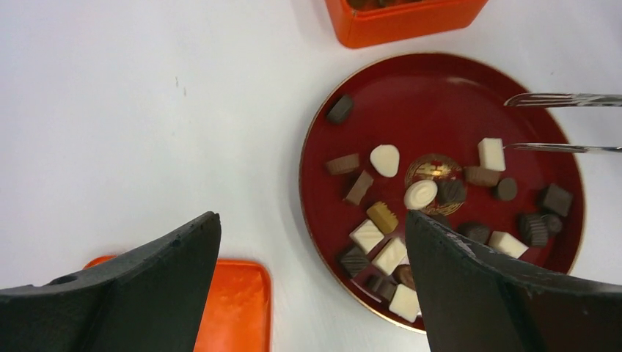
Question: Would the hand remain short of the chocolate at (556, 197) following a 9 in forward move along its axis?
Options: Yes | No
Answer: No

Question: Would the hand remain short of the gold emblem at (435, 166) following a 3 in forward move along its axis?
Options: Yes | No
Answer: Yes

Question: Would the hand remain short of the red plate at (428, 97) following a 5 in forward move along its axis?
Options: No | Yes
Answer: Yes

